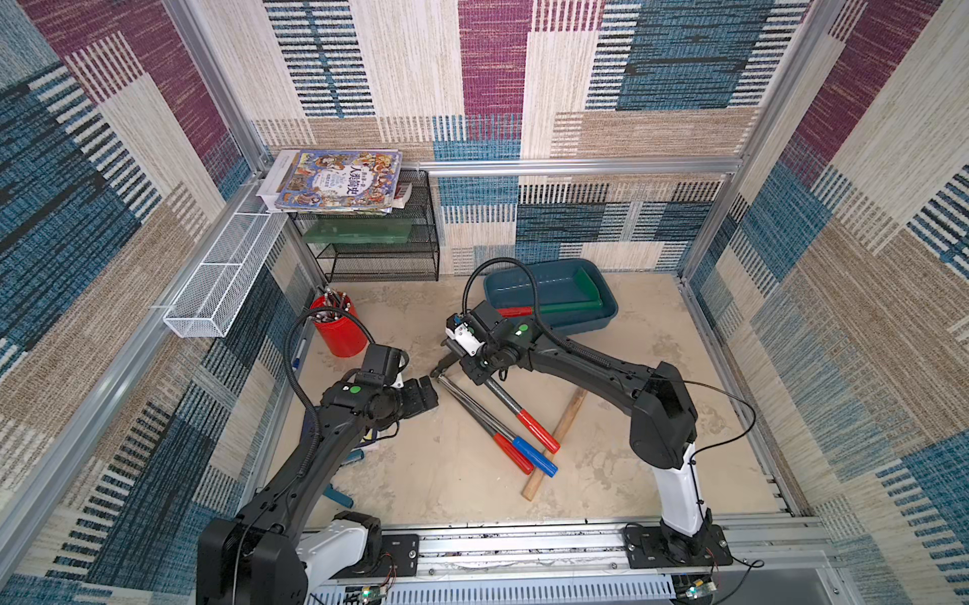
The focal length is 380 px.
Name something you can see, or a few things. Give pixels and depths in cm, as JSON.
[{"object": "green hoe red grip", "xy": [590, 300], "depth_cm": 114.5}, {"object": "chrome hoe blue grip", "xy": [540, 460], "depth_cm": 81.8}, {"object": "black wire shelf rack", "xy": [403, 242], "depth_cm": 95.7}, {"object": "teal plastic clamp tool", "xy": [354, 455], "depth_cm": 86.9}, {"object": "teal plastic storage box", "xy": [514, 286], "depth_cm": 121.2}, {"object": "wooden handle dark hoe", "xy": [570, 414], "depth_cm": 92.2}]
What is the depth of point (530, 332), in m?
0.644
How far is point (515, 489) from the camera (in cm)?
83.2
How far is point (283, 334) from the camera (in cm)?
105.8
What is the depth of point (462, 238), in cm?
116.2
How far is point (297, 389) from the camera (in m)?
0.559
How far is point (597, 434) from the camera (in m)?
0.908
